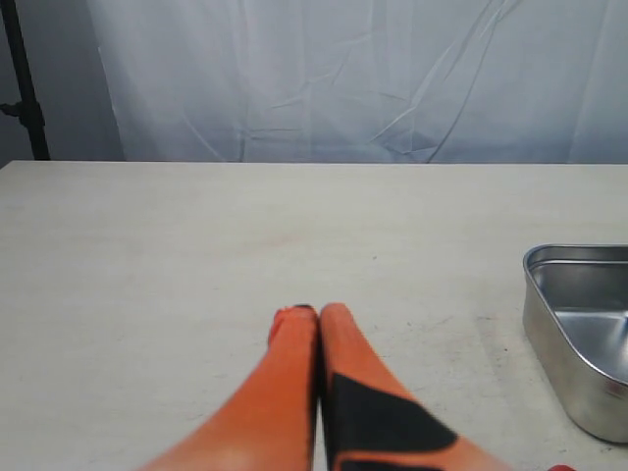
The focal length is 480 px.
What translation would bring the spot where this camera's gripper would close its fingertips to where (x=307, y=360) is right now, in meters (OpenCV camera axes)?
(-0.003, -0.005, -0.031)

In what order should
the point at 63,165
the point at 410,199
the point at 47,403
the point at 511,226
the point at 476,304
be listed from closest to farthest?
the point at 47,403 < the point at 476,304 < the point at 511,226 < the point at 410,199 < the point at 63,165

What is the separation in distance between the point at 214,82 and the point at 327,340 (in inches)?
26.49

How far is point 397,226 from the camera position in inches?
21.36

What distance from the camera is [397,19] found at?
0.664m

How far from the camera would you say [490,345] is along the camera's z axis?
38.6 centimetres

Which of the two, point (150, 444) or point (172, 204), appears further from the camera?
point (172, 204)

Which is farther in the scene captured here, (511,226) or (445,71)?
(445,71)

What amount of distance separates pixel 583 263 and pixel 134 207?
471 millimetres

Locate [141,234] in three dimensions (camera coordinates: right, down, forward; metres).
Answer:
(-0.185, 0.022, 0.526)

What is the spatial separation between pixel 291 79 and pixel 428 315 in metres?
0.427

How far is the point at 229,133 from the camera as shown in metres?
0.754

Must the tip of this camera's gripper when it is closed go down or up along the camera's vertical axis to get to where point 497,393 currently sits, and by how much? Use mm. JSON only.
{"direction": "down", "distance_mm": 96}

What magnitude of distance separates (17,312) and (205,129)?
40.7 centimetres

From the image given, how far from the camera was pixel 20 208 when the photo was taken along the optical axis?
0.575 m

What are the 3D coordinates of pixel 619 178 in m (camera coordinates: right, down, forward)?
(0.413, -0.048, 0.656)

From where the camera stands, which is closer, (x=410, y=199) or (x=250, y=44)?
(x=410, y=199)

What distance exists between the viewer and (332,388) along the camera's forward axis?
0.085 m

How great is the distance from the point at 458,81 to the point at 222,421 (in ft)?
2.324

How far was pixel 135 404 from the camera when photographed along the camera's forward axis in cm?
33.7

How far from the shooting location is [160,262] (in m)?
0.482

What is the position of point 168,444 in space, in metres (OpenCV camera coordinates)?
(-0.092, 0.147, 0.311)

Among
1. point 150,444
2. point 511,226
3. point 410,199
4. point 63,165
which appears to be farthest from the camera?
point 63,165

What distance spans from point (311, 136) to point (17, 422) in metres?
0.534

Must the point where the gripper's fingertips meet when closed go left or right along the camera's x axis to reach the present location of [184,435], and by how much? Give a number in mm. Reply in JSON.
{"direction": "left", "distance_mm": 84}

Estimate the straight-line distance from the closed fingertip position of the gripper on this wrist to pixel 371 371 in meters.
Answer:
0.036

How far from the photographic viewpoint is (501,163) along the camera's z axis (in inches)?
30.19
